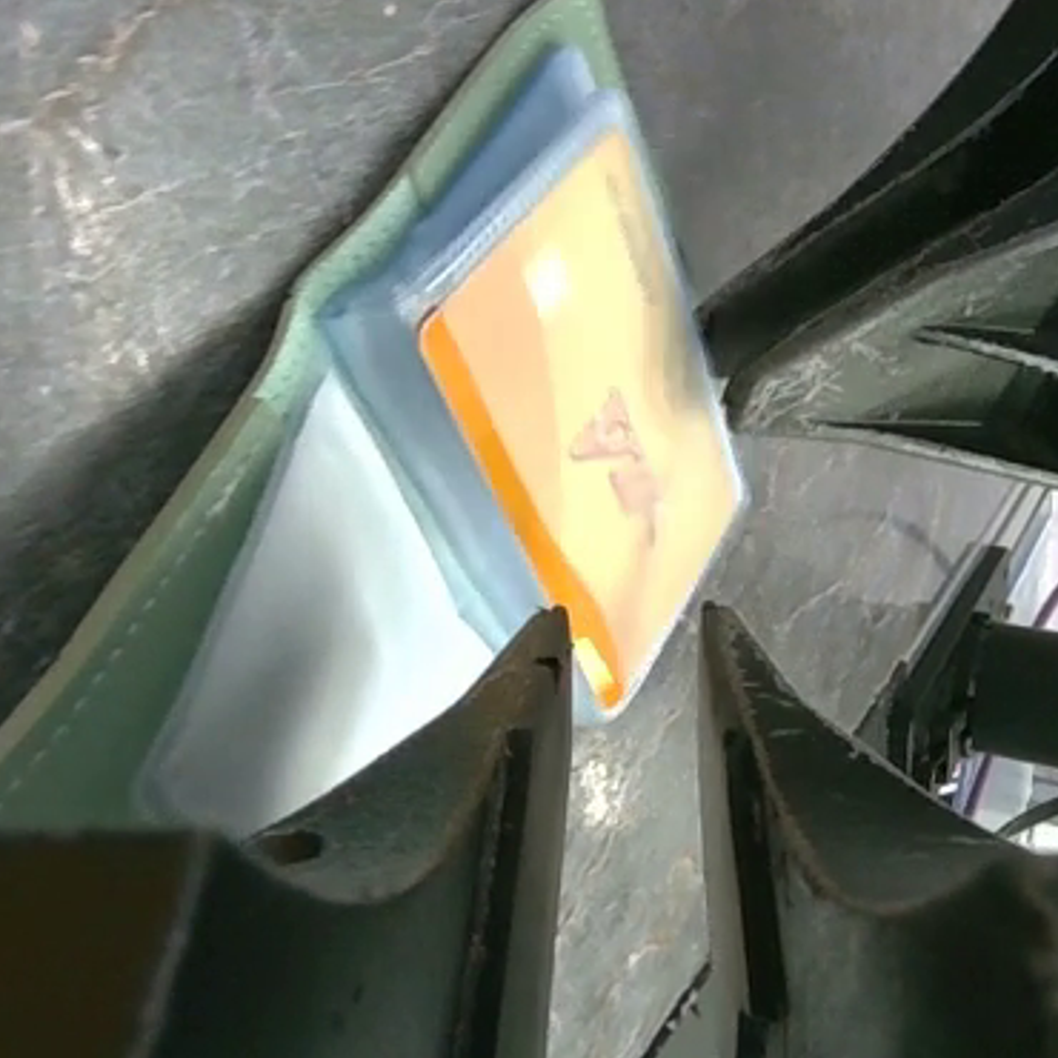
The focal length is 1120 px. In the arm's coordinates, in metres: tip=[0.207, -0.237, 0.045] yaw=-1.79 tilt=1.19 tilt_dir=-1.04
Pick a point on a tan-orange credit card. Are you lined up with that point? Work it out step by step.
Tan-orange credit card: at (561, 358)
Going straight down, the gripper lands at: (418, 605)
Error right in the image ≈ 0.020 m
Error up in the image ≈ 0.035 m
Image right, in the arm's axes = (cos(yaw), sin(yaw)) = (cos(-1.79), sin(-1.79)) = (-0.217, -0.976)
Image up, in the arm's axes = (-sin(yaw), cos(yaw)) = (0.976, -0.217)
Move = error right × image right + error up × image up = 0.020 × (-0.217, -0.976) + 0.035 × (0.976, -0.217) = (0.030, -0.027) m
Target = tip + move = (0.207, -0.237) + (0.030, -0.027) = (0.237, -0.264) m
Distance to move = √(0.030² + (-0.027)²) = 0.040 m
Lined up (within 0.02 m)? 0.040 ≥ 0.02, so no
